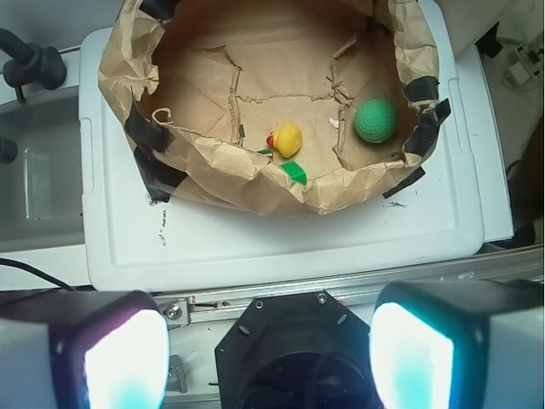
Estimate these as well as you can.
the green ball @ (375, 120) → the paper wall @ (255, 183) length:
15.3 centimetres
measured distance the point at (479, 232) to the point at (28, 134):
52.1 centimetres
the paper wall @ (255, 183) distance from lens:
17.7 centimetres
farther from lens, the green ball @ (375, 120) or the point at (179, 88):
the point at (179, 88)
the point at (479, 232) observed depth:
28.2 centimetres
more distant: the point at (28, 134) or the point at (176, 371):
the point at (28, 134)
